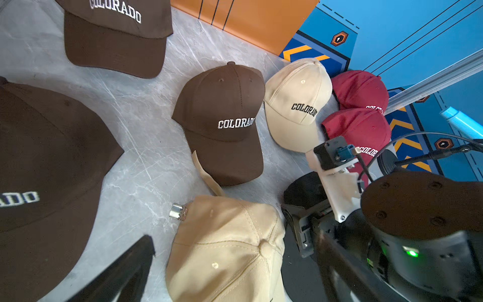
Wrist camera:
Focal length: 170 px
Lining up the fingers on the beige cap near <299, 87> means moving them 151 mm to the right and 27 mm up.
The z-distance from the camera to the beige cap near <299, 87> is 402 mm.
